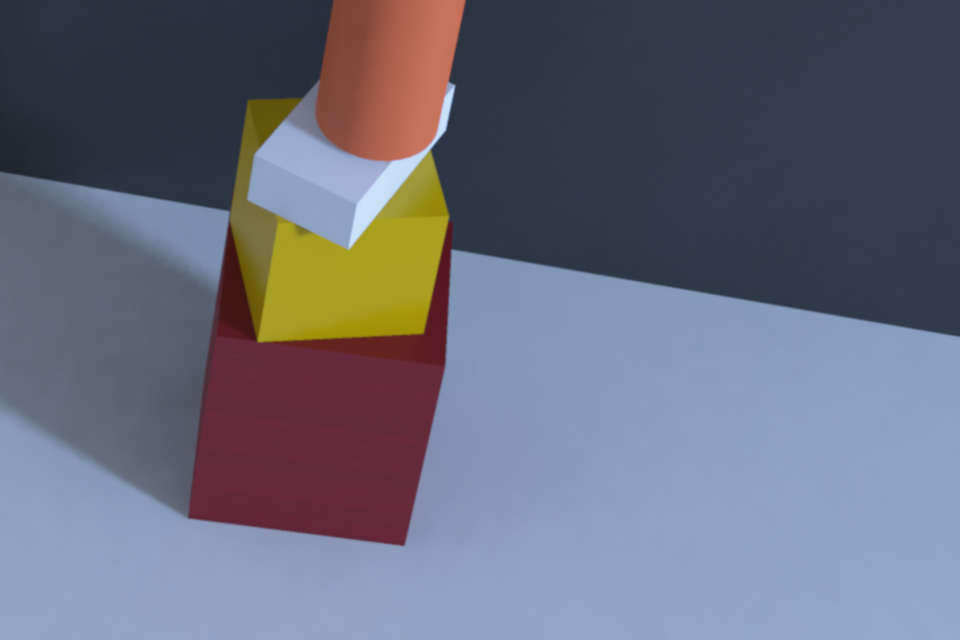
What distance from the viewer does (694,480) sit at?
3.832ft

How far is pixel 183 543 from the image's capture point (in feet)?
3.662

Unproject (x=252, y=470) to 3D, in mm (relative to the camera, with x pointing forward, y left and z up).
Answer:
(1105, 70, -46)

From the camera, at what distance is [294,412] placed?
3.561 feet

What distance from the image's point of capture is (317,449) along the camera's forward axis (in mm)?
1097

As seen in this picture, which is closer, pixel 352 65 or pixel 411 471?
pixel 352 65

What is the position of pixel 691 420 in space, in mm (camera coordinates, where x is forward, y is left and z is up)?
(1186, -70, -33)

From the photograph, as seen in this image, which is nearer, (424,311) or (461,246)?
(424,311)

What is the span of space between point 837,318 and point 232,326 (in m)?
0.255

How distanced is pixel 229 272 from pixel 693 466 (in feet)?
0.599

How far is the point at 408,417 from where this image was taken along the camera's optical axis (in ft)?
3.561

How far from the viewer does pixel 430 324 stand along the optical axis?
107.9 centimetres

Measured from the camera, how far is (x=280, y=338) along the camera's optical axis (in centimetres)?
106.4

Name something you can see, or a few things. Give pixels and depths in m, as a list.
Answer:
- block (316,421): 1.088 m

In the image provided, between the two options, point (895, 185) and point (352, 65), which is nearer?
point (352, 65)

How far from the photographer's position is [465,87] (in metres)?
1.168

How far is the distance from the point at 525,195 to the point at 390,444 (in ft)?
0.457

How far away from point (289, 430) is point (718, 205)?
0.187 meters
